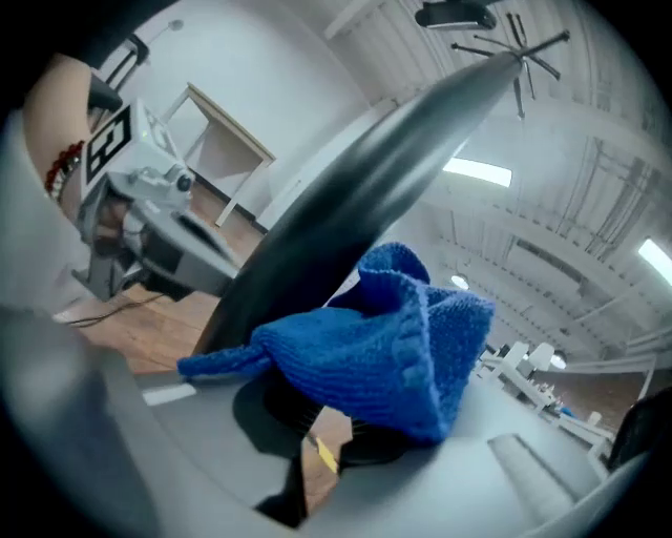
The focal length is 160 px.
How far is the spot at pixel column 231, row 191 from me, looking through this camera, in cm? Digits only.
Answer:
184.0
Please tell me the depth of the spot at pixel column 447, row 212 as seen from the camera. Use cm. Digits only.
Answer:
328.9
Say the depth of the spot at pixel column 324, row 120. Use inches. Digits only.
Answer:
70.2
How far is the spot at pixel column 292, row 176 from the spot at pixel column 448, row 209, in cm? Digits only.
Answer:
344.4
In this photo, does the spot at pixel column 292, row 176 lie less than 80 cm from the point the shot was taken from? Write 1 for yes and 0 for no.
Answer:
0
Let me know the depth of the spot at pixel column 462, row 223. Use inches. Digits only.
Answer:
122.9
